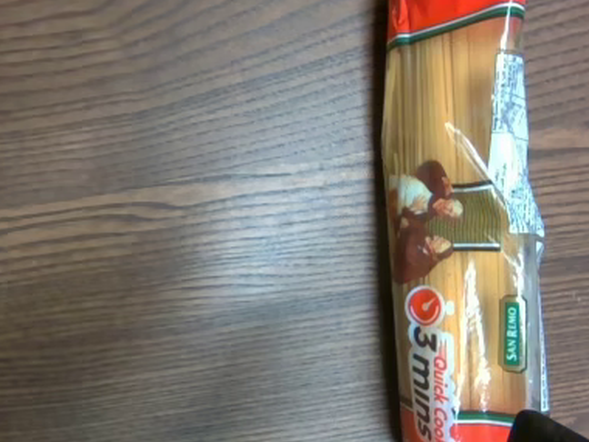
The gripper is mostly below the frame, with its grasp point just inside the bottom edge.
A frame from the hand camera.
The approach-axis offset between the TCP and the pasta packet located at x=467, y=227 is 13.7 cm.
To bring the tool in line with the pasta packet located at x=467, y=227, nudge it right.
